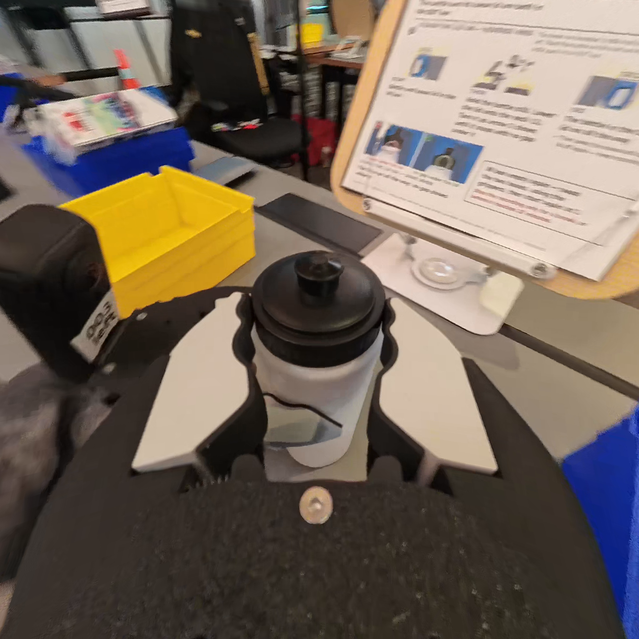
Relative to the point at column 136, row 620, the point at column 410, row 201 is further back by 0.274 m.
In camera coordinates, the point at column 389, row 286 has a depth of 0.423 m.
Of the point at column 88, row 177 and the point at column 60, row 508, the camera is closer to the point at column 60, row 508.
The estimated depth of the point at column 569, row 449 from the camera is 0.274 m.
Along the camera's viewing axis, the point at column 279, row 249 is 0.488 m out.
